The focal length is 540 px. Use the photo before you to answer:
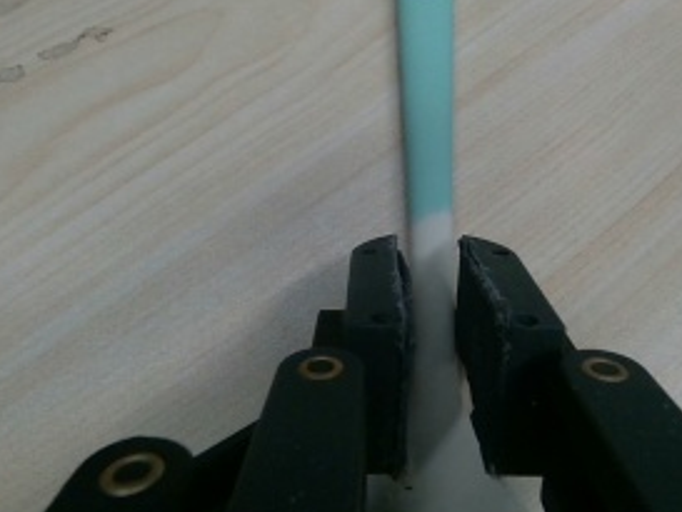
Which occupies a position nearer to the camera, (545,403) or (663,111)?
(545,403)

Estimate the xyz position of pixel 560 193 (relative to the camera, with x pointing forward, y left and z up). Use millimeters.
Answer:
(124, -52, 15)

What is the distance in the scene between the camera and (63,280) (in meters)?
0.121

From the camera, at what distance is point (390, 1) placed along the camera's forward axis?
0.146 metres

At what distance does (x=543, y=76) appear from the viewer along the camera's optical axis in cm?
13.6

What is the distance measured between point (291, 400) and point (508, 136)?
93 mm

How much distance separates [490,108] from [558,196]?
28mm

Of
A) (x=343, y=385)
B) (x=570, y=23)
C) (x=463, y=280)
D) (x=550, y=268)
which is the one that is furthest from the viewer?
(x=570, y=23)

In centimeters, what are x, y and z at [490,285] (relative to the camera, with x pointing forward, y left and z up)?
(8.1, -2.3, -0.5)

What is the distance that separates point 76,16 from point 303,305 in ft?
0.332

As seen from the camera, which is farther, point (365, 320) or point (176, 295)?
point (176, 295)

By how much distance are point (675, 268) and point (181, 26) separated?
0.447 feet

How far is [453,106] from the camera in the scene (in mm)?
133

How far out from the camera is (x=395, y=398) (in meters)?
0.075

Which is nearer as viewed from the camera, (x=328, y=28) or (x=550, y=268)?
(x=550, y=268)

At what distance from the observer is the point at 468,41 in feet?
0.461

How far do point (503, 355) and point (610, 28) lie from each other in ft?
0.374

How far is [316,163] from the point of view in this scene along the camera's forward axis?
0.129 m

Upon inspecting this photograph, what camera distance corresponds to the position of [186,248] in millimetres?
123

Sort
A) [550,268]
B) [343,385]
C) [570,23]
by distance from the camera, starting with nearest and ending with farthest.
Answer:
1. [343,385]
2. [550,268]
3. [570,23]

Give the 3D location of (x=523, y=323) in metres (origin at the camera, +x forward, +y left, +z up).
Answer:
(0.074, -0.026, -0.009)

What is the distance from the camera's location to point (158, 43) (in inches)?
5.64

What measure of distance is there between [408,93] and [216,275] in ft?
0.209
